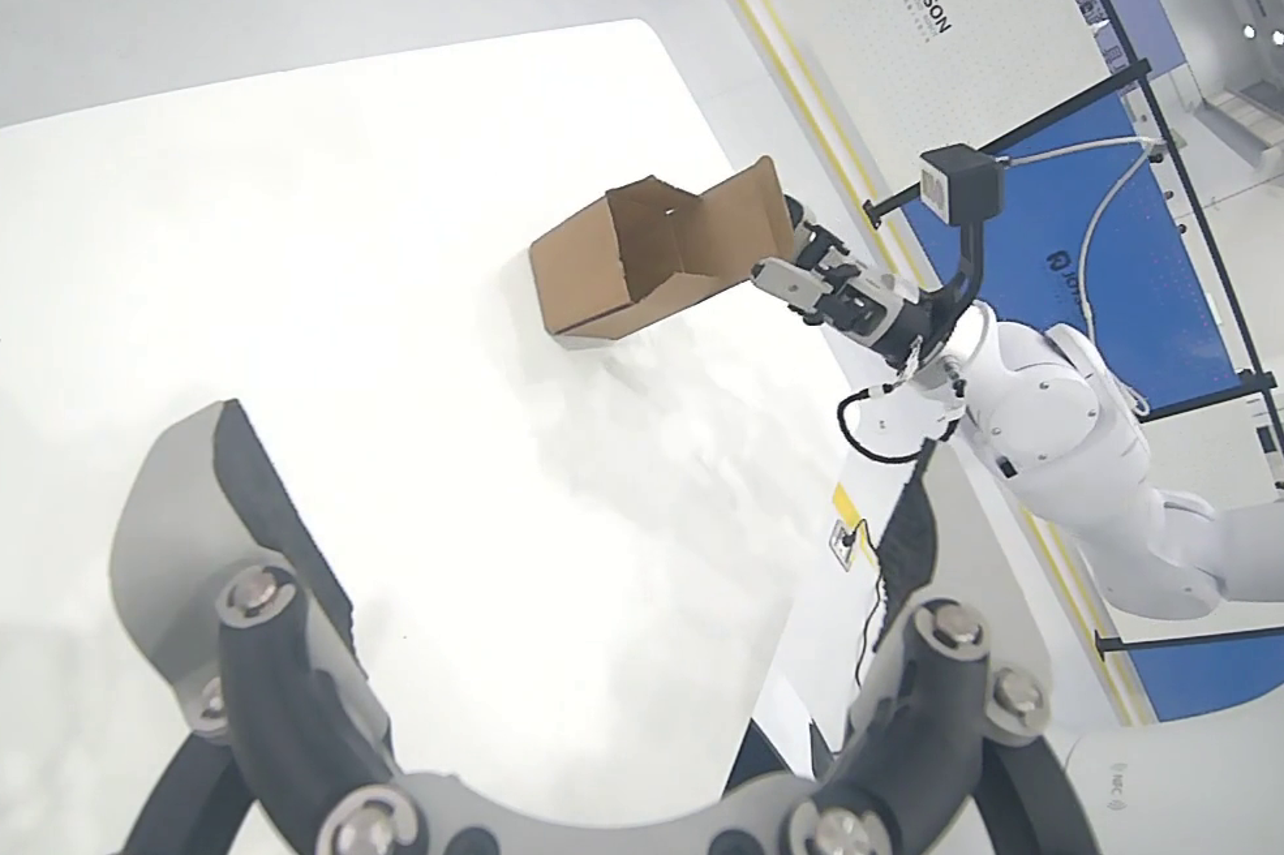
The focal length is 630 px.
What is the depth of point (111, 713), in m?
0.24
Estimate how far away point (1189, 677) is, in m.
3.33
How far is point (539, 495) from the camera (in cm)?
43.3
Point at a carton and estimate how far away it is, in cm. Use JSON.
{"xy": [582, 275], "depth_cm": 45.4}
